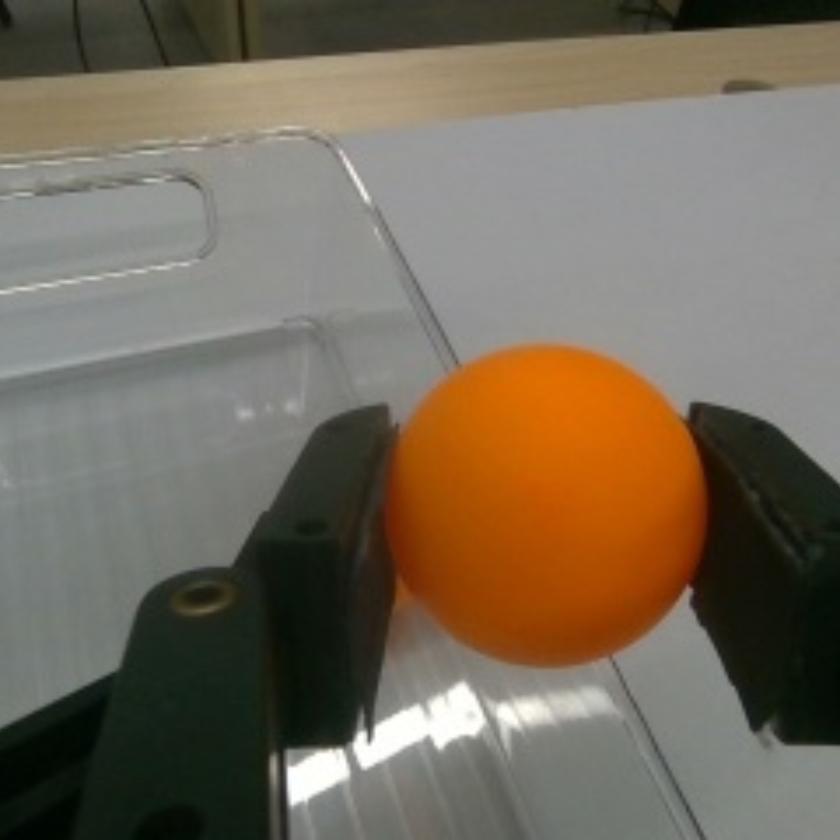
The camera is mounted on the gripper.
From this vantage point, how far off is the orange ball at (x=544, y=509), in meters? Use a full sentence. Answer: The orange ball at (x=544, y=509) has a depth from the camera of 0.071 m.
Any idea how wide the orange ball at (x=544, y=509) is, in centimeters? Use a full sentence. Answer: The span of the orange ball at (x=544, y=509) from edge to edge is 3.4 cm.
